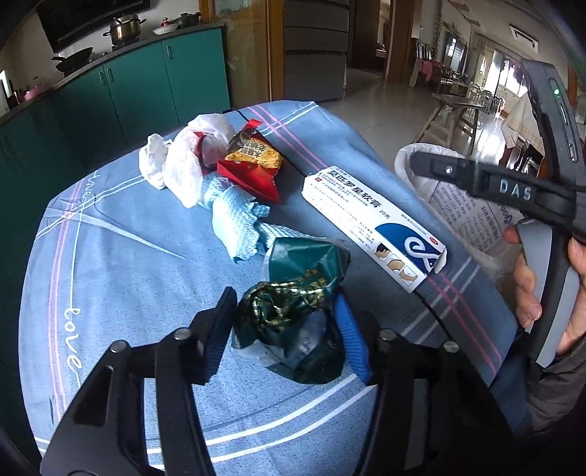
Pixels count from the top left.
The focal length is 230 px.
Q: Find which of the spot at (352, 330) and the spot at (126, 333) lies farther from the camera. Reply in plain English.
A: the spot at (126, 333)
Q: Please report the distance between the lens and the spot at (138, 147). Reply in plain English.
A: It's roughly 1307mm from the lens.
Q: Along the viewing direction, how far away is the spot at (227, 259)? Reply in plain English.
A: Its depth is about 174mm.
